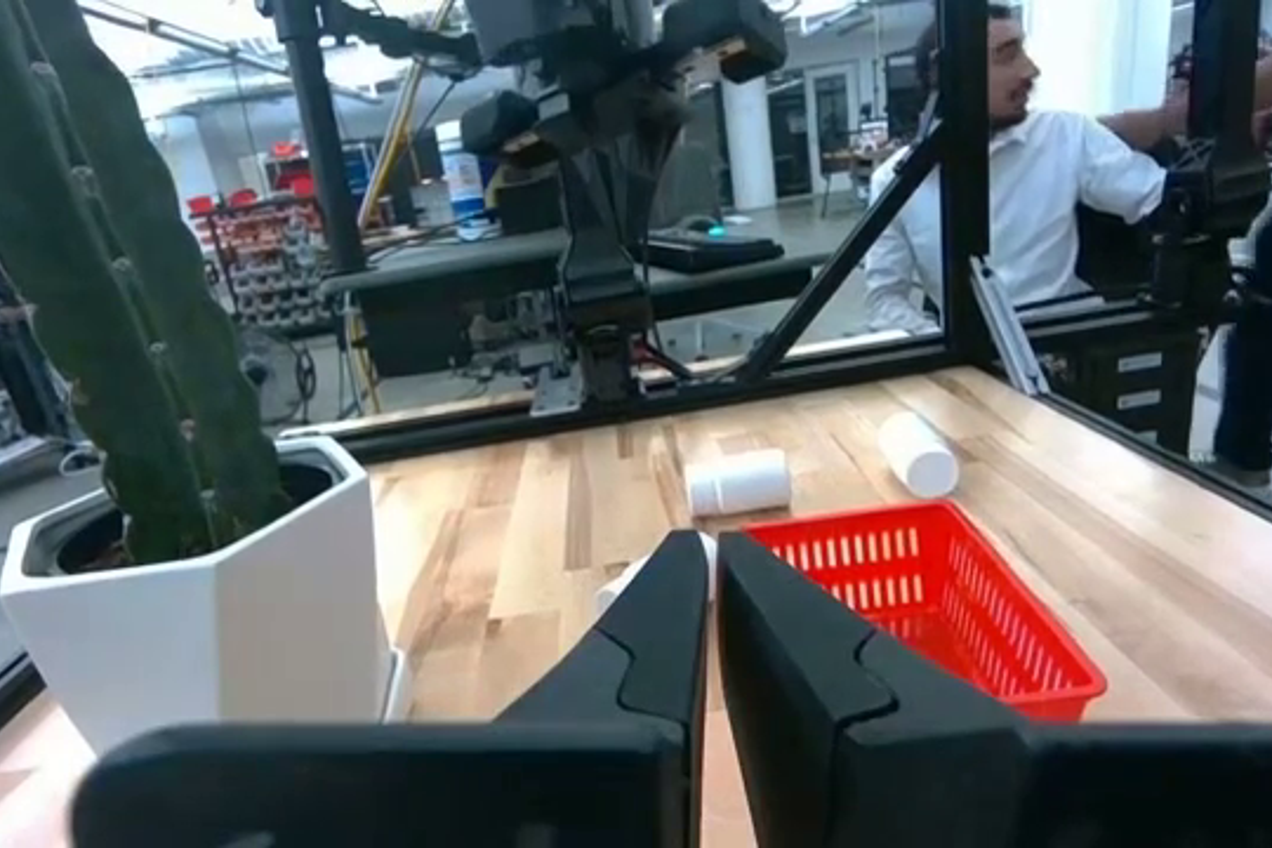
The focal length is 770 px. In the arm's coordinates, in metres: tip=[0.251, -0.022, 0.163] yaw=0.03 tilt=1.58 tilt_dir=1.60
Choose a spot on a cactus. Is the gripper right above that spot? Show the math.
Cactus: at (55, 166)
Where the gripper would land: below the image
Offset right in the image ≈ -0.200 m
Offset up in the image ≈ 0.173 m
Image right, in the arm's axes = (cos(yaw), sin(yaw)) = (cos(0.03), sin(0.03)) = (1.000, 0.030)
Image up, in the arm's axes = (-sin(yaw), cos(yaw)) = (-0.030, 1.000)
Move = offset right × image right + offset up × image up = -0.200 × (1.000, 0.030) + 0.173 × (-0.030, 1.000) = (-0.205, 0.167) m
Goal = tip + move = (0.251, -0.022) + (-0.205, 0.167) = (0.046, 0.145) m
Length of the move = √((-0.205)² + 0.167²) = 0.264 m
Lined up (within 0.02 m)? 0.264 ≥ 0.02, so no
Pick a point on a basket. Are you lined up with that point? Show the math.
Basket: at (903, 561)
Where the gripper would land: below the image
Offset right in the image ≈ 0.106 m
Offset up in the image ≈ 0.256 m
Image right, in the arm's axes = (cos(yaw), sin(yaw)) = (cos(0.03), sin(0.03)) = (1.000, 0.030)
Image up, in the arm's axes = (-sin(yaw), cos(yaw)) = (-0.030, 1.000)
Move = offset right × image right + offset up × image up = 0.106 × (1.000, 0.030) + 0.256 × (-0.030, 1.000) = (0.098, 0.259) m
Goal = tip + move = (0.251, -0.022) + (0.098, 0.259) = (0.349, 0.237) m
Length of the move = √(0.098² + 0.259²) = 0.277 m
Lined up (within 0.02 m)? 0.277 ≥ 0.02, so no
